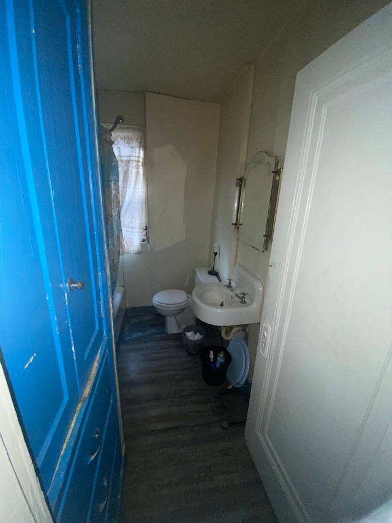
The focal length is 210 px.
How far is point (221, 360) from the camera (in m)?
1.765
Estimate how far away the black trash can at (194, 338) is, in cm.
215.4
